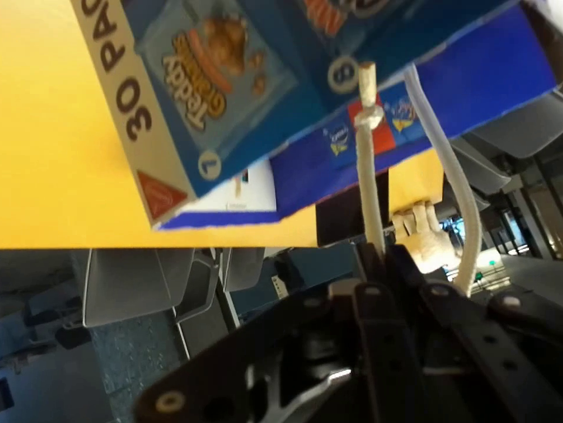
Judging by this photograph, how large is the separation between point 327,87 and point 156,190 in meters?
0.119

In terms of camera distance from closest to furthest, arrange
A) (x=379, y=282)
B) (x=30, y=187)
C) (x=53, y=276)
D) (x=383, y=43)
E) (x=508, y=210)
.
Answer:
(x=379, y=282)
(x=383, y=43)
(x=30, y=187)
(x=53, y=276)
(x=508, y=210)

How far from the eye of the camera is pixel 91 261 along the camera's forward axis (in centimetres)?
109.1

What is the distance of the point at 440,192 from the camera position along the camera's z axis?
2.577 metres

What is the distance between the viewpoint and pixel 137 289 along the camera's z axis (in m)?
1.298

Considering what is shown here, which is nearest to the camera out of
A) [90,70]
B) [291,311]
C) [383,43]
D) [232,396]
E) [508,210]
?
[232,396]

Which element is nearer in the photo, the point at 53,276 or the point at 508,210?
the point at 53,276

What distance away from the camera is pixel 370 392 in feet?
0.261

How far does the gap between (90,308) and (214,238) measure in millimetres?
532

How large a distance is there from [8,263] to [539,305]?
4.096m

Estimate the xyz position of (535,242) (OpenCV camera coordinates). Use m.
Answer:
(3.652, 0.453, 6.011)

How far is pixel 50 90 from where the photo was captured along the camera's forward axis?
0.489 m

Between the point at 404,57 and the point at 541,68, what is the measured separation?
0.146 metres

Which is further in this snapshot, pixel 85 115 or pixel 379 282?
pixel 85 115

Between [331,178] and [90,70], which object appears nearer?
[331,178]

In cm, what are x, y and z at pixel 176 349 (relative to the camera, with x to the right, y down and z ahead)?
(-83.2, 110.0, 348.1)

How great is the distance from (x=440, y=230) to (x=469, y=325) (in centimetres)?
271.7

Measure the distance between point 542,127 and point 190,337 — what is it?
3.272 meters

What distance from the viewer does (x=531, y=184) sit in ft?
18.880

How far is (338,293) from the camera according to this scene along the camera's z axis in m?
0.127

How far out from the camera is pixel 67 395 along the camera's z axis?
13.066 ft

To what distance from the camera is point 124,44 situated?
10.34 inches

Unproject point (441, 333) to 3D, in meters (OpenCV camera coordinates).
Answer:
(0.044, 0.034, 0.117)
